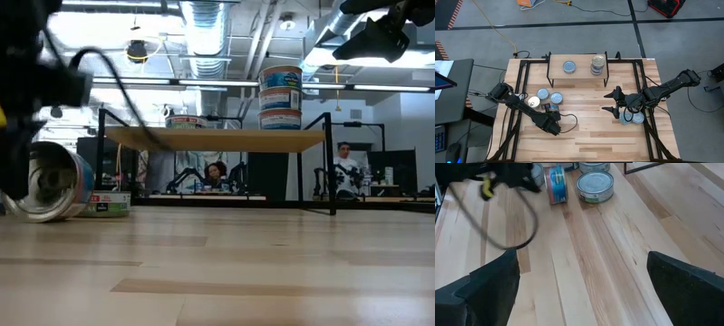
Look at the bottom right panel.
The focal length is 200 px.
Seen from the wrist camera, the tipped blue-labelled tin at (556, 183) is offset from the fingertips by 0.036 m to the left.
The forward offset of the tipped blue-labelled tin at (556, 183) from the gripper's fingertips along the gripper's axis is 0.348 m.
